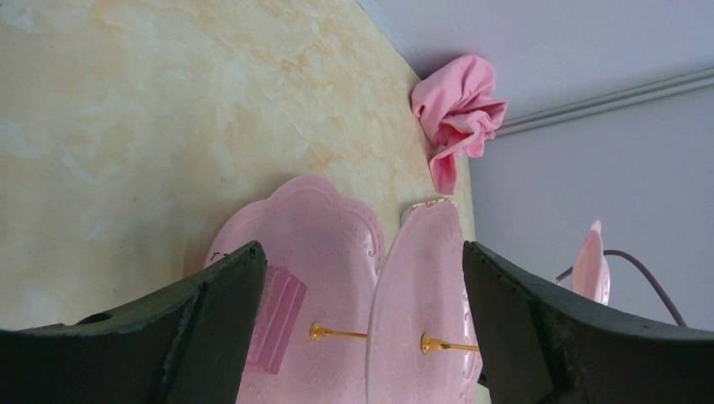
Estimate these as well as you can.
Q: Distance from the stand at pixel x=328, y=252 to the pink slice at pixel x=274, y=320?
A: 4.3 inches.
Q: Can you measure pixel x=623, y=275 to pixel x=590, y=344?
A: 31.3 inches.
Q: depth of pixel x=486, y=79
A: 26.3 inches.
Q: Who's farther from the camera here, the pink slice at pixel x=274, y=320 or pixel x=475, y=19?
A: Pixel x=475, y=19.
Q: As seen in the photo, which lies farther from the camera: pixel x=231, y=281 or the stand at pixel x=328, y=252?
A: The stand at pixel x=328, y=252.
